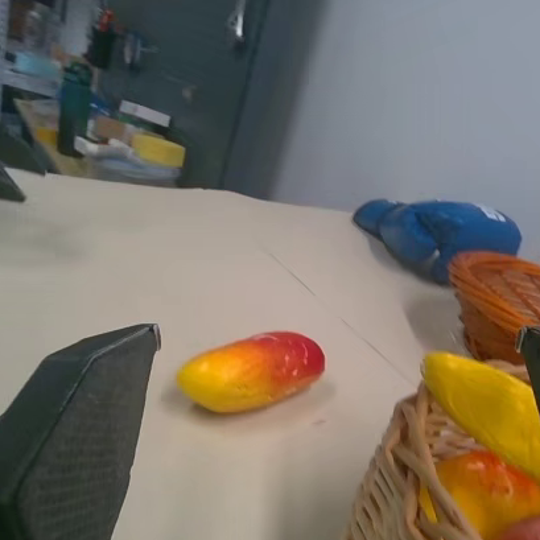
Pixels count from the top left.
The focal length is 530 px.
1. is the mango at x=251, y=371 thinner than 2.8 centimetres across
no
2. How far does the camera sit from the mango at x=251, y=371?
32.6 centimetres
